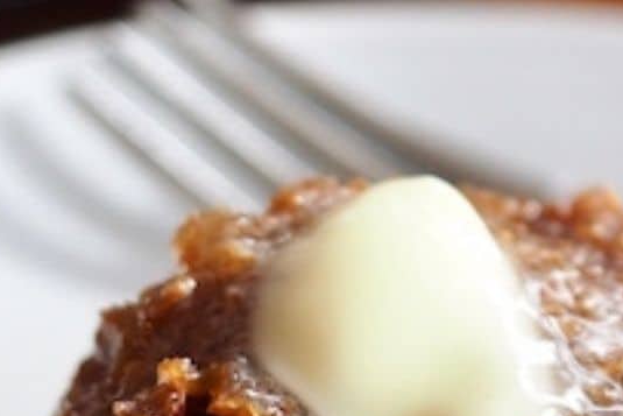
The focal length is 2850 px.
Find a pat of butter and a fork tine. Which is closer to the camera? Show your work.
Pat of butter: pixel (406, 338), depth ≈ 21.7 cm
Fork tine: pixel (155, 147), depth ≈ 30.0 cm
Comparison: 21.7 < 30.0
Closer to the camera: pat of butter
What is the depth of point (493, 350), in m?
0.219
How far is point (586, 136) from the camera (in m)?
0.313
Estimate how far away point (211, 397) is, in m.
0.217
